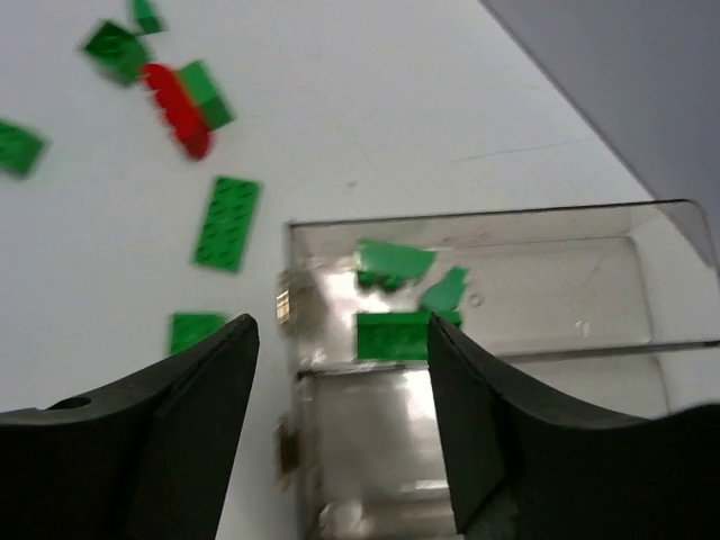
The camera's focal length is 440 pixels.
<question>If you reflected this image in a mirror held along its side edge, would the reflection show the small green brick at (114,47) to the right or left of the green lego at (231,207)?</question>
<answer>Right.</answer>
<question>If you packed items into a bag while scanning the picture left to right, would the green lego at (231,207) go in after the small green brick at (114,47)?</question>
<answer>Yes.</answer>
